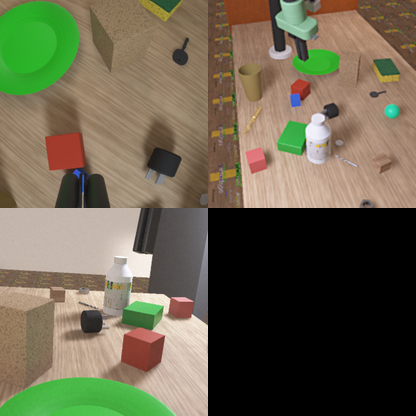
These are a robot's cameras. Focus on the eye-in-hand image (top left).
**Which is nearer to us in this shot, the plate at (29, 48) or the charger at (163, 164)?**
The charger.

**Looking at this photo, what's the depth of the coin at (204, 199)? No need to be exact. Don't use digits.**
Twenty-seven centimetres.

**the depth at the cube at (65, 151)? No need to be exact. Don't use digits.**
Twenty-four centimetres.

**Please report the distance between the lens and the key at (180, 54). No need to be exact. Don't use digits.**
Thirty-one centimetres.

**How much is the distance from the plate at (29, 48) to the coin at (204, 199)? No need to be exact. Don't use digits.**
Thirty-nine centimetres.

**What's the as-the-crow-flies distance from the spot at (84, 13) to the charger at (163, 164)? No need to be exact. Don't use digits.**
Twenty-eight centimetres.

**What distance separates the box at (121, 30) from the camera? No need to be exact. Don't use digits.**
Twenty-one centimetres.

